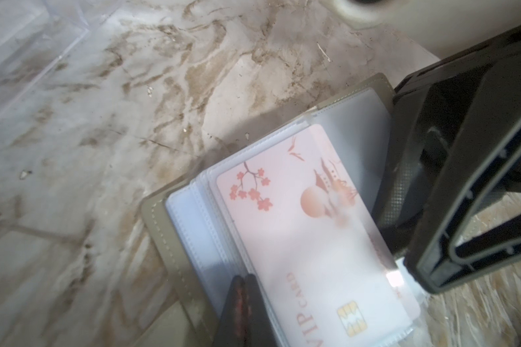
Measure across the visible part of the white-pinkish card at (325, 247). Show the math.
True size ~ 5.2 cm
Edge pixels: (261, 282), (373, 222)
Size in the image = sqrt((373 - 261)**2 + (282 - 222)**2) = 127 px
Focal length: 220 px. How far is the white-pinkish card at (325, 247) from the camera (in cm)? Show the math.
Depth = focal length * true size / size in the image = 220 * 5.2 / 127 = 9.0 cm
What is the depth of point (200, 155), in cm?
11.7
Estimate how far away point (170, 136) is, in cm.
11.5
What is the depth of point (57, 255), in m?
0.084
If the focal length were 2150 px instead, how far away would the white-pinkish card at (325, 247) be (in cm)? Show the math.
Depth = focal length * true size / size in the image = 2150 * 5.2 / 127 = 88.0 cm
